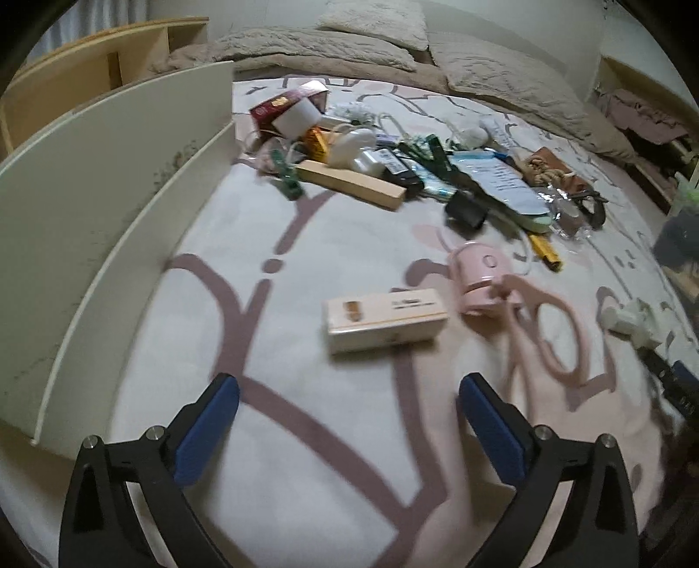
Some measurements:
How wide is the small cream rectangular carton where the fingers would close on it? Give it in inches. I'd say 1.0 in.
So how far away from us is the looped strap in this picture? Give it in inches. Somewhere near 7.2 in.
